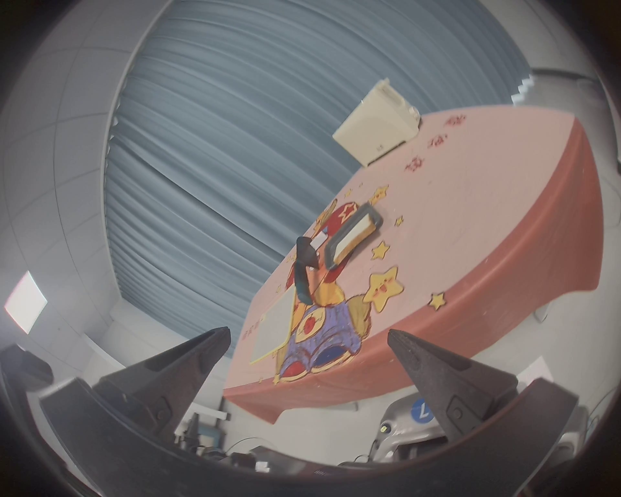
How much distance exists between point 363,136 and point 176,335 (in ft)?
13.133

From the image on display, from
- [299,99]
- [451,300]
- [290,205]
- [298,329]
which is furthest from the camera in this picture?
[290,205]

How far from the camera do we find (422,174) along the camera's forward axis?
250mm

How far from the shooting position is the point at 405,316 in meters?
0.158

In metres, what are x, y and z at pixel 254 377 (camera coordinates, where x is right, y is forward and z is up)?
(-0.153, 0.372, -0.350)

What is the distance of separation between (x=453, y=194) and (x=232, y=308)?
222.4 centimetres

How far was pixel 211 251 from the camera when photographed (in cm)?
141.7

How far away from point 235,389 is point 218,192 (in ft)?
3.998

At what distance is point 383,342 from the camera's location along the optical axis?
0.531ft

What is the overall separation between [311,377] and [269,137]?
117.1 centimetres

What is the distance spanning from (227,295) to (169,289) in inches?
36.96

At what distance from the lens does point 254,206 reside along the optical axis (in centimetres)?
117.8

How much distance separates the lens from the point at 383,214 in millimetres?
299

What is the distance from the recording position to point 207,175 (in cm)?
104.9

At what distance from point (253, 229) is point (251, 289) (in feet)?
2.386

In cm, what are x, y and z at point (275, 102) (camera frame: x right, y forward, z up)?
(-21.6, 81.1, 89.4)

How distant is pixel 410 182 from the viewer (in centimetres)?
27.3

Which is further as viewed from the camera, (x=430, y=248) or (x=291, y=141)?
(x=291, y=141)

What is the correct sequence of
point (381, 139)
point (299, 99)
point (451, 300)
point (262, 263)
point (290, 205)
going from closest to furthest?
point (451, 300) < point (381, 139) < point (299, 99) < point (290, 205) < point (262, 263)

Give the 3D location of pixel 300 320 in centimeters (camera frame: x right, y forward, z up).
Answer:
(-2.1, 34.7, -15.7)

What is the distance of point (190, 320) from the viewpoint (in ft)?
7.192

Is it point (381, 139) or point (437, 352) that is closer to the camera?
point (437, 352)

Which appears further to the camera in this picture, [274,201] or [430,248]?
[274,201]
